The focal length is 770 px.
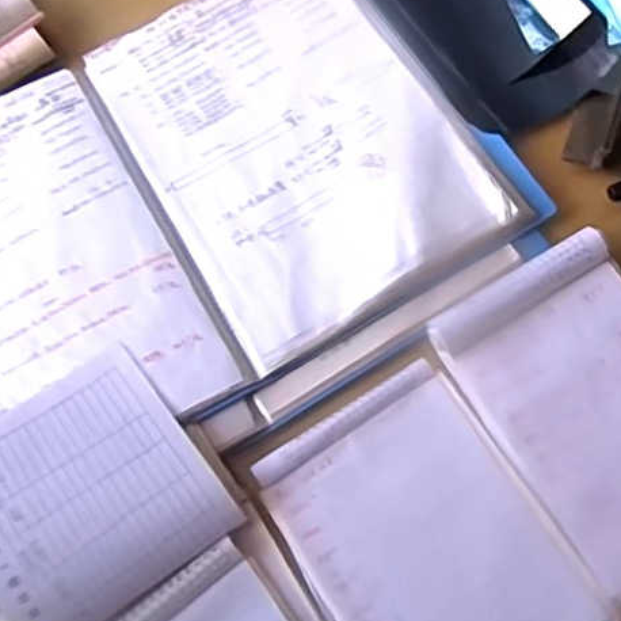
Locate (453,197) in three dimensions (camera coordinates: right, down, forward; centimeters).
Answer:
(10.3, -8.1, 53.1)

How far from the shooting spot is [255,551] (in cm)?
48.5

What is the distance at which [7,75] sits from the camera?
2.037 feet

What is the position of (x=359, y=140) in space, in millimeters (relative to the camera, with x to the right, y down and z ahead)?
(38, -127, 561)

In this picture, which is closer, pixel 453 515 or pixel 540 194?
pixel 453 515

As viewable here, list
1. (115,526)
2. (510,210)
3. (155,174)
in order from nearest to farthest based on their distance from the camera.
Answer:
(115,526)
(510,210)
(155,174)

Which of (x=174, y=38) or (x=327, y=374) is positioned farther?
(x=174, y=38)

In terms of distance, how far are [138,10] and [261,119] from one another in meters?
0.18

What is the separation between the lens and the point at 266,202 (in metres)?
0.56

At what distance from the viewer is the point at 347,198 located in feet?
1.79

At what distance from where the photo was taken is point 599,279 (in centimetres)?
51.1

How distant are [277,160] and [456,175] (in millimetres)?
134

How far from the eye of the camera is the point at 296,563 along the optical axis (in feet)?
1.60

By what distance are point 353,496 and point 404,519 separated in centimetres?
3.5

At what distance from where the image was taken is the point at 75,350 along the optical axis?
0.53 metres

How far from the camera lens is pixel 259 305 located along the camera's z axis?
0.53m

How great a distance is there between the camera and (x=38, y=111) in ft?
1.98

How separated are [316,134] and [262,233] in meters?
0.09

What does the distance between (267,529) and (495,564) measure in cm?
14.3

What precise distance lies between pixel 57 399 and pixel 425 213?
272 millimetres

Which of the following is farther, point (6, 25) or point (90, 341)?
point (6, 25)

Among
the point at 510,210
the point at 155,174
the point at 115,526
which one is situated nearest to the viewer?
the point at 115,526

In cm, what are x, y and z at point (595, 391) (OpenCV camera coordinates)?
(18.7, 5.2, 48.6)
